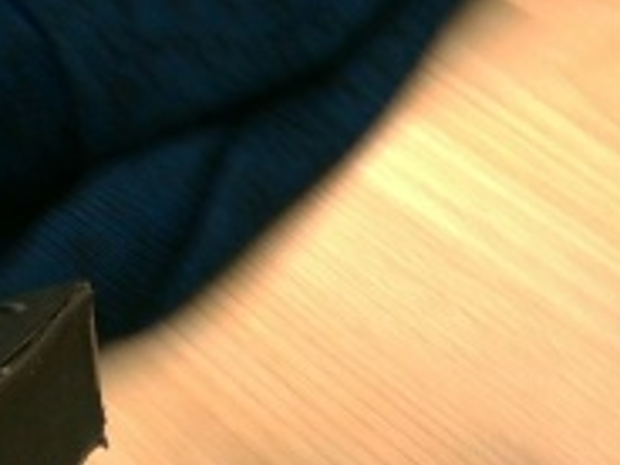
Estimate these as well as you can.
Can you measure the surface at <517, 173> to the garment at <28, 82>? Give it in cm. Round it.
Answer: 10
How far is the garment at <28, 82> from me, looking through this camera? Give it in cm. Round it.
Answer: 16
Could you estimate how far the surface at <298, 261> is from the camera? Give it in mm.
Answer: 149
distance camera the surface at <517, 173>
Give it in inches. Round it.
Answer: 6
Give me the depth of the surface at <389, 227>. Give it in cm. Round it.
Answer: 15
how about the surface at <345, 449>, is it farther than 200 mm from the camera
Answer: nope
